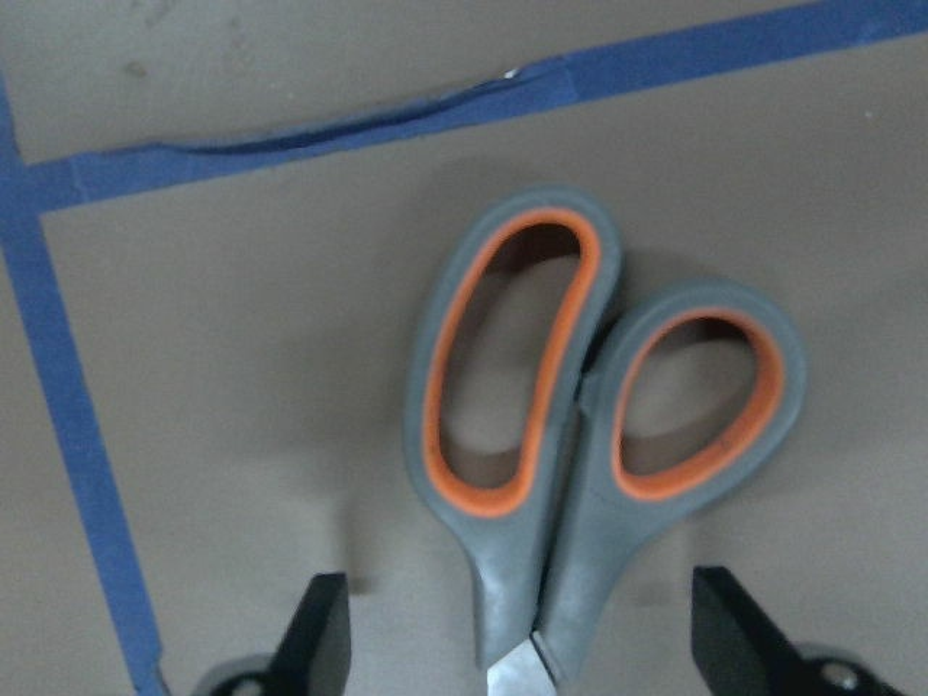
Q: Suppose the photo fades out column by column, beginning on the right. Is the blue tape lines located at (x=81, y=434) gone before the middle of the picture?
A: no
Q: Suppose the picture is mirrored top-to-bottom. Is the scissors located at (x=573, y=492) then to the left or right of the blue tape lines located at (x=81, y=434)?
A: right
